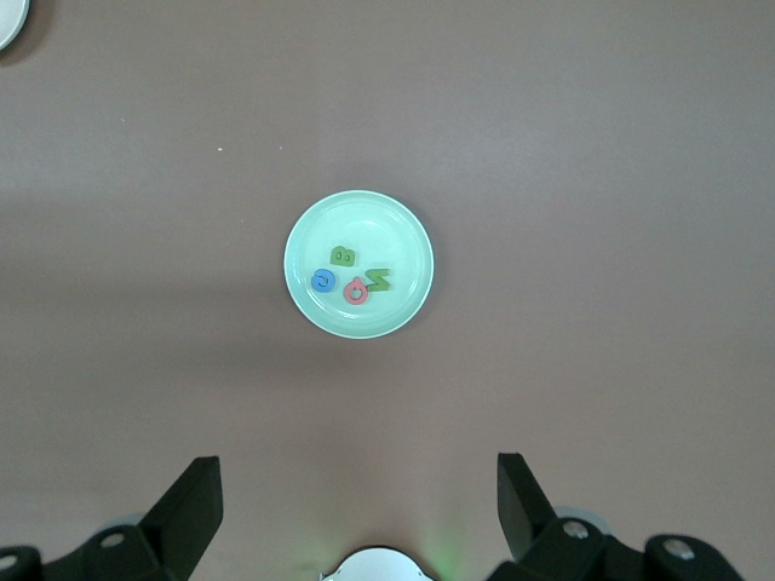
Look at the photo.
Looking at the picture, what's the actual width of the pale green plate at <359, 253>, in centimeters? 19.7
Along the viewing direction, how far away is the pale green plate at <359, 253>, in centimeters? 64.1
